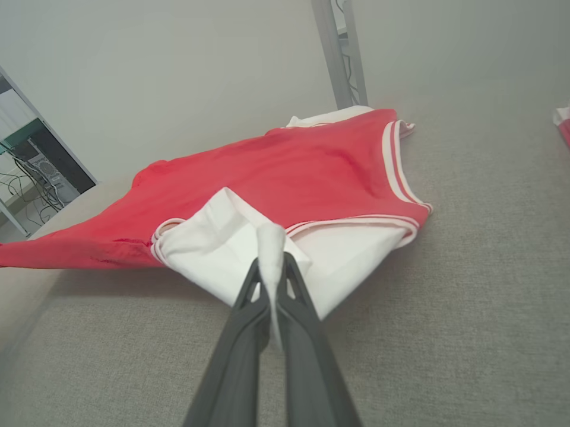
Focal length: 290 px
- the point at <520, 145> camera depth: 9.6 in
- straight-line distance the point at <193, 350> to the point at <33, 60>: 40.8 in
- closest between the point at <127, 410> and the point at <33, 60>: the point at <127, 410>
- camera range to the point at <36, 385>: 9.4 in
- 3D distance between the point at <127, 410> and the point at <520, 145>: 14.2 in
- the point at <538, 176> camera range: 8.4 in
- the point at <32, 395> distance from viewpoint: 9.1 in
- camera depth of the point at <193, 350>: 8.0 in
